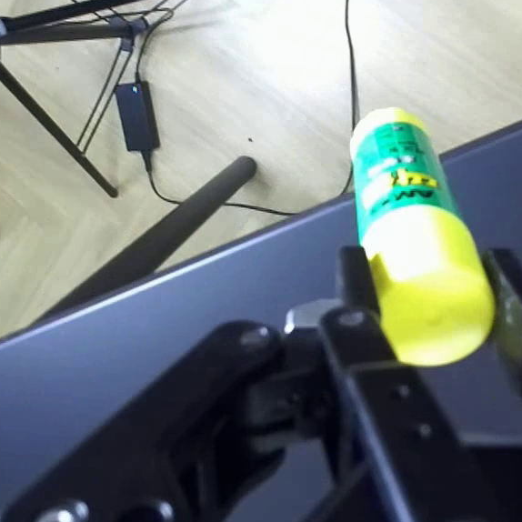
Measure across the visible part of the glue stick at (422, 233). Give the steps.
Actual span ≈ 2.6 cm
Edge pixels: (366, 251), (461, 221)
Span in pixels = √((461 − 366)² + (251 − 221)²) = 100 px
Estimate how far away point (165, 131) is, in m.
1.159
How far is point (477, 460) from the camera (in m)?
0.088
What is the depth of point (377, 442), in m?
0.087
